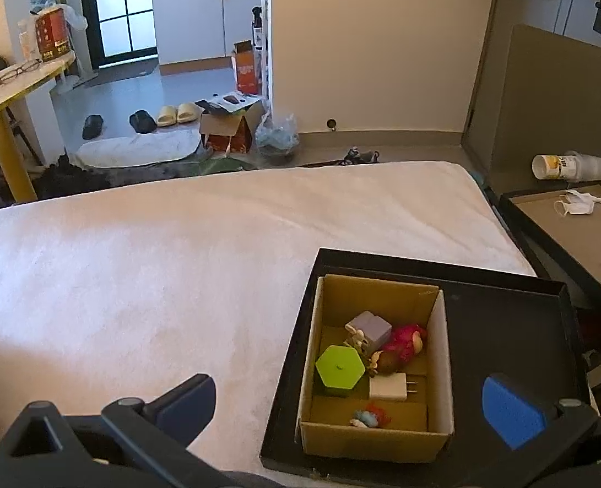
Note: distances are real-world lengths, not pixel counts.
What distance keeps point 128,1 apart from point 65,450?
3.673 m

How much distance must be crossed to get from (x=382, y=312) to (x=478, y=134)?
5.188 ft

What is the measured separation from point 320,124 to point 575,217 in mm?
1293

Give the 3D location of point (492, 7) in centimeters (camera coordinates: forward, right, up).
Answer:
(147.9, 81.7, 109.4)

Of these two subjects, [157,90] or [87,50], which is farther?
[87,50]

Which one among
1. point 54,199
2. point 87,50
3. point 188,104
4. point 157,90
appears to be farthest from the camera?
point 87,50

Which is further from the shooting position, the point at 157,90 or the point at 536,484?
the point at 157,90

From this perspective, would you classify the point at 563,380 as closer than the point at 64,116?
Yes

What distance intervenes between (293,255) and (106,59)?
11.083ft

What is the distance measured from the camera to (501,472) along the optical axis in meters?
0.058

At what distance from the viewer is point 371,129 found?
1.911 metres

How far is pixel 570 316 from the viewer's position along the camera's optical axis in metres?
0.547

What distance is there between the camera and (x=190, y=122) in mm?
2154

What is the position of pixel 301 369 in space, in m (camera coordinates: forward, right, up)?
(0.527, -0.001, -0.165)

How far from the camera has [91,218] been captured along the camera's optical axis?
0.814 m

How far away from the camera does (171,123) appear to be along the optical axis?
2.131 metres

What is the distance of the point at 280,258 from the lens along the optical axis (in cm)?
70.9

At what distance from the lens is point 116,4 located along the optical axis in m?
2.753

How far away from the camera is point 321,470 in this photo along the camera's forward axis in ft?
1.376

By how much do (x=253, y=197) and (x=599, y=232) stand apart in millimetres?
794

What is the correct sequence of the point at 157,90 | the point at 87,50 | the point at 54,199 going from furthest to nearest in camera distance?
the point at 87,50 → the point at 157,90 → the point at 54,199

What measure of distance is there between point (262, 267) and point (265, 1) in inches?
59.79

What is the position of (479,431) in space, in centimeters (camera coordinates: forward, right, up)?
(45.4, 22.8, -24.1)
